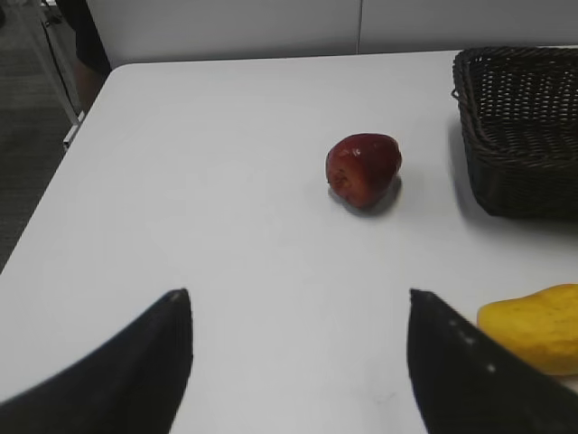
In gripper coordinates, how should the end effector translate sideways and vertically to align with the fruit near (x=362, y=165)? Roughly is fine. You'd move 6 centimetres right and 4 centimetres down.
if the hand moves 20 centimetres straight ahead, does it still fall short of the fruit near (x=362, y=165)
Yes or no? yes
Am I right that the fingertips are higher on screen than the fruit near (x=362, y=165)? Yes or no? No.
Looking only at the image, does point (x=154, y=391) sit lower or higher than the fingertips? In the image, point (x=154, y=391) appears lower than the fingertips.
